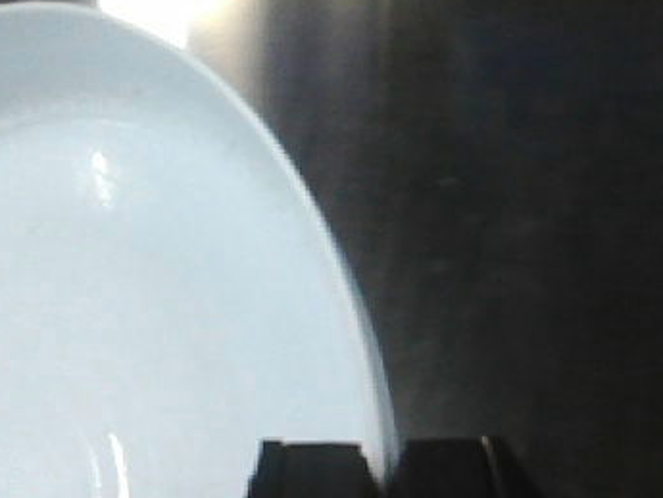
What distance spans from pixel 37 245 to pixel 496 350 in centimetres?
15.3

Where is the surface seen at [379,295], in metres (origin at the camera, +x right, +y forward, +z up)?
(0.015, 0.304, -0.015)

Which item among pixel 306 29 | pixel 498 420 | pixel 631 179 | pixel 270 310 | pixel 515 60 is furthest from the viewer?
pixel 306 29

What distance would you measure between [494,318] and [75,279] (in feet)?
0.505

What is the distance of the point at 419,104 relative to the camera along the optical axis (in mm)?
334

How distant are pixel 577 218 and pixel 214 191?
6.71 inches

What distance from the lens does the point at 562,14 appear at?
0.339m

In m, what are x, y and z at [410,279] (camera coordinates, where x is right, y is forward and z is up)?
(0.025, 0.303, -0.010)

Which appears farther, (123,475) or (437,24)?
(437,24)

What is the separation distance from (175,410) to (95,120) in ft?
0.175

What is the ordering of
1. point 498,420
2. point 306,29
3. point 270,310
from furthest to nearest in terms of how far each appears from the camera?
1. point 306,29
2. point 498,420
3. point 270,310

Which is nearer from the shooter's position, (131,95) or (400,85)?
(131,95)

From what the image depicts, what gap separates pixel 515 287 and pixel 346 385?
0.162 meters

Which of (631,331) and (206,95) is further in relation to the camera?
(631,331)

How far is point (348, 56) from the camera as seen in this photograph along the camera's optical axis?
1.154 ft

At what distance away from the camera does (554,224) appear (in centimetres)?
30.1

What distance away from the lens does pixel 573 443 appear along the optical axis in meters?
0.264

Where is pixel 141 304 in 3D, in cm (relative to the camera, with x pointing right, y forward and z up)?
(-3.2, 16.3, -0.9)

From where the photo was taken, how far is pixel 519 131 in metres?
0.320

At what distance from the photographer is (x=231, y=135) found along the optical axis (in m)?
0.158

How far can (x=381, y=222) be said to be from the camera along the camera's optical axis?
12.45 inches

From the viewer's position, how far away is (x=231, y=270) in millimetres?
159

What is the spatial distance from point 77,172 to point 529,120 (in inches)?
7.41
